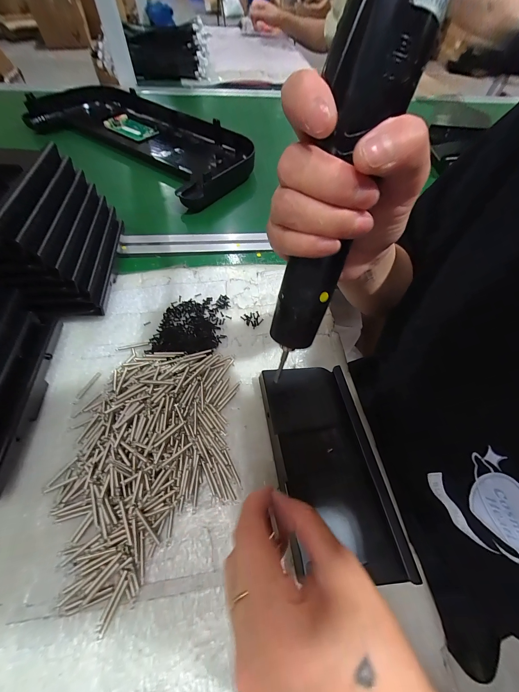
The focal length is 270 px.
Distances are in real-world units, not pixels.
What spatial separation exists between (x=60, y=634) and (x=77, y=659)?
1.9 cm

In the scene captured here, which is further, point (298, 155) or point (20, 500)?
point (20, 500)

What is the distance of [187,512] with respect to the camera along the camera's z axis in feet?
0.72

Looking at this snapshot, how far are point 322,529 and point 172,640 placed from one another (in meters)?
0.14

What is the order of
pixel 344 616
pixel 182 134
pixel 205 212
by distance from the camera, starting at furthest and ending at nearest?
1. pixel 182 134
2. pixel 205 212
3. pixel 344 616

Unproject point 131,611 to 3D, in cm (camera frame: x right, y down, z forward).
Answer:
(-8.9, 18.5, 18.7)

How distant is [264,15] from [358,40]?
1.47 meters

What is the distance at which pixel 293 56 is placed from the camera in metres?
0.98

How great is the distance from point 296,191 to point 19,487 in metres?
0.30

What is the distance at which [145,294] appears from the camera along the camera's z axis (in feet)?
1.10

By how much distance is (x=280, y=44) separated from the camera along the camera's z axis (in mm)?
1001

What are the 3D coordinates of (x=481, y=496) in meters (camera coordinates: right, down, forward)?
(0.136, 0.092, 0.165)

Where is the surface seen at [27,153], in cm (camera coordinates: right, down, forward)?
(-26.3, -21.9, 30.4)

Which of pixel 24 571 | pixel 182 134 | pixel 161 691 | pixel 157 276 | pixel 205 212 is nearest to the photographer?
pixel 161 691

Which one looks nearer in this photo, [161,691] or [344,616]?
[344,616]

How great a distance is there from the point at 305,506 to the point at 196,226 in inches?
16.97

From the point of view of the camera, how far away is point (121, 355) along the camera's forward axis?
29.2 cm

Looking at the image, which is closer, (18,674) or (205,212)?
(18,674)

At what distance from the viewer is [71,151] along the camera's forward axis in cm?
52.4

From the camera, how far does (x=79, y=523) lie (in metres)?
0.21

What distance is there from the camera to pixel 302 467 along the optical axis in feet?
0.74

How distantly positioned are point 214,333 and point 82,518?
0.20 m

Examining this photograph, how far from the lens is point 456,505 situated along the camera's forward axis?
0.19m
